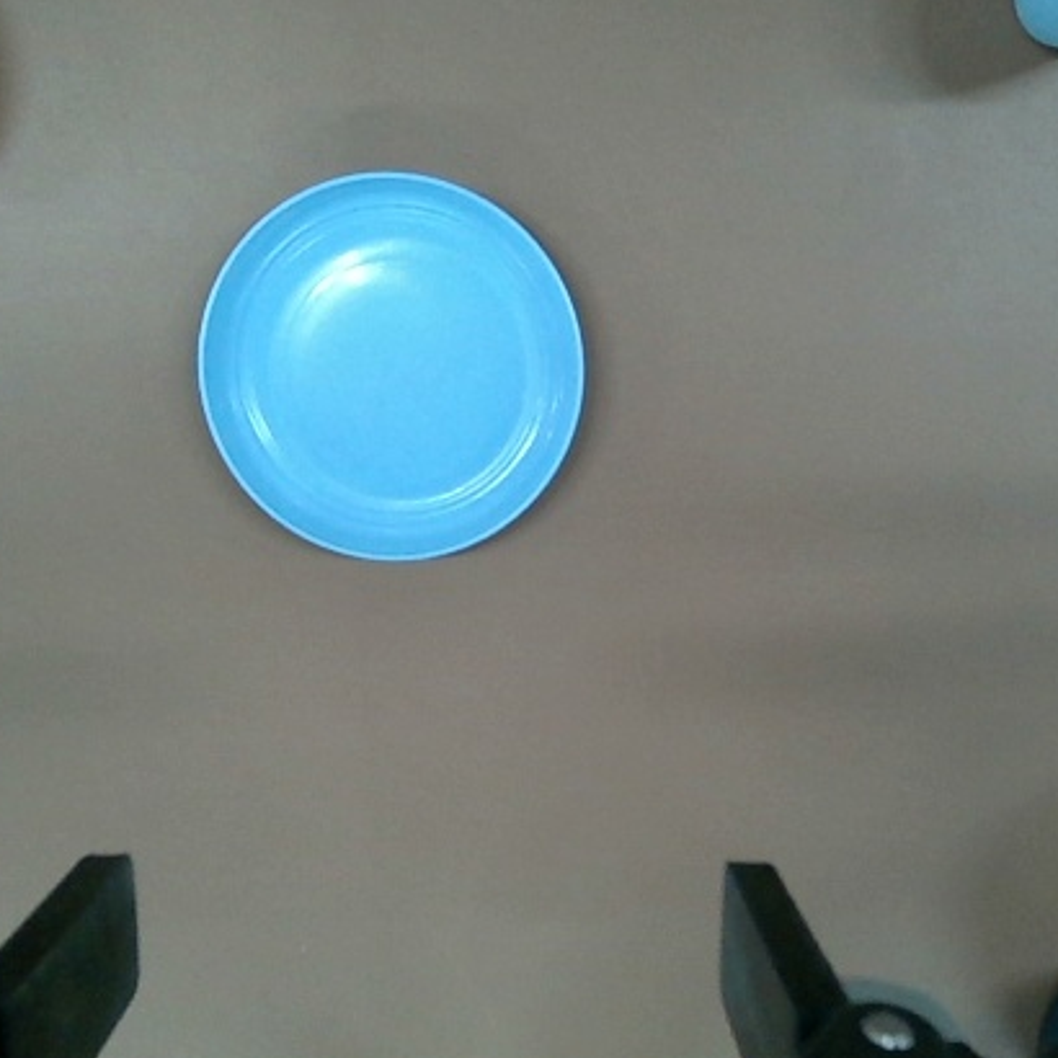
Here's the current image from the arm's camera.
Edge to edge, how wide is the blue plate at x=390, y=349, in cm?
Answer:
about 19.8 centimetres
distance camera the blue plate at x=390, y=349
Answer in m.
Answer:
about 0.527 metres
